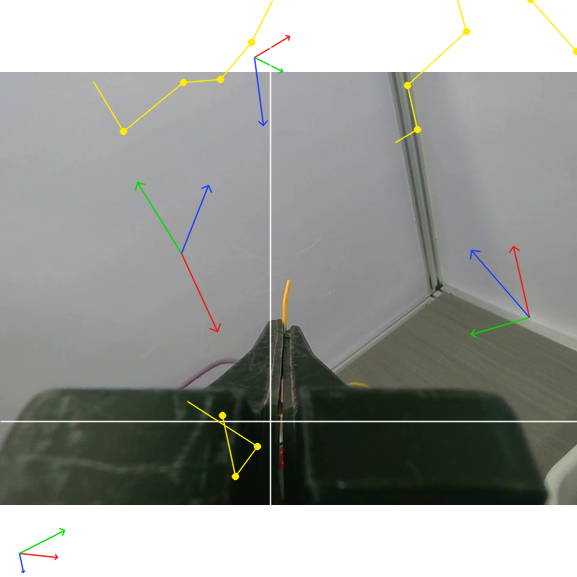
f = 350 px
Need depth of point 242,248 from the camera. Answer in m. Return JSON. {"estimate_m": 0.696}
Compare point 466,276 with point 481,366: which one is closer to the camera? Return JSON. {"estimate": "point 481,366"}
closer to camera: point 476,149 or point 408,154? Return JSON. {"estimate": "point 476,149"}
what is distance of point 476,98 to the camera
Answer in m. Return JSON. {"estimate_m": 0.607}
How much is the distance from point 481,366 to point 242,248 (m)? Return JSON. {"estimate_m": 0.548}
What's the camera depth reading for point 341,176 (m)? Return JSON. {"estimate_m": 0.736}
